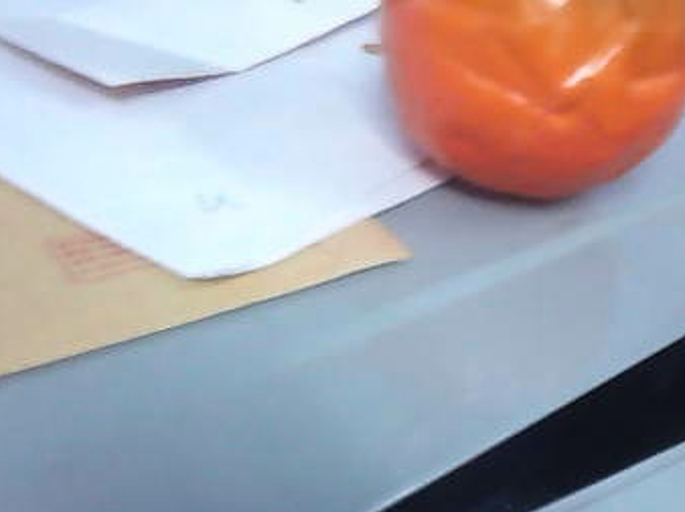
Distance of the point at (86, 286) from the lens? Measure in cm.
Somewhere near 18 cm.
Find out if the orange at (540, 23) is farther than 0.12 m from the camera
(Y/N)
Y.
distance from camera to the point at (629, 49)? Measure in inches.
Roughly 7 in.
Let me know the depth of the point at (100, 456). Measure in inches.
About 6 in.
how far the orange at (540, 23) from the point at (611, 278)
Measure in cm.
Looks like 6 cm.
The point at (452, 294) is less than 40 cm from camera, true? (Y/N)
Y.
